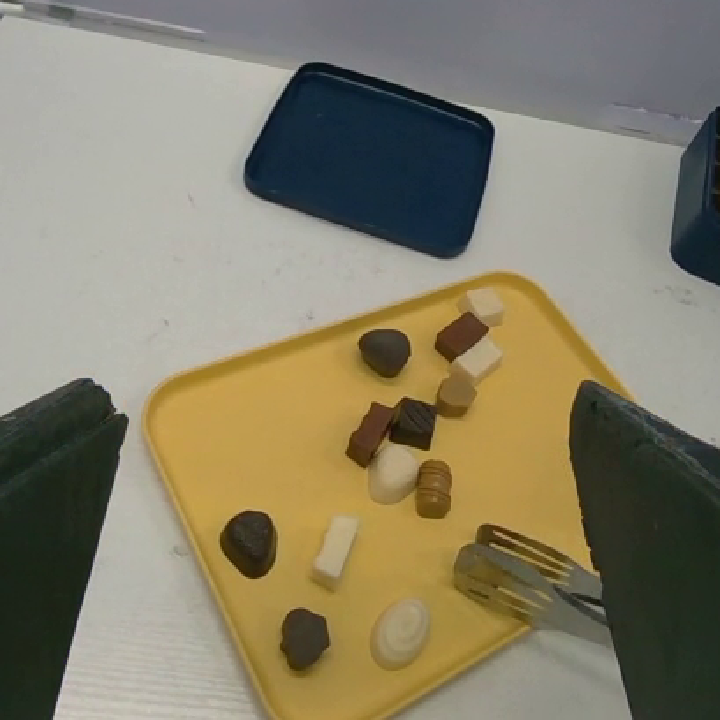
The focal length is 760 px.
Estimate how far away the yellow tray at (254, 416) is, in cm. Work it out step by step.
Real size ≈ 22.4 cm
Edges: (347, 320), (486, 655)
Apparent size = sqrt((486 - 347)^2 + (655 - 320)^2) = 363 px
Depth = focal length * real size / apparent size = 760 * 22.4 / 363 = 46.9 cm
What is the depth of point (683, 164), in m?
0.712
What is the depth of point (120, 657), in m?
0.368
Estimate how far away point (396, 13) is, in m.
0.686
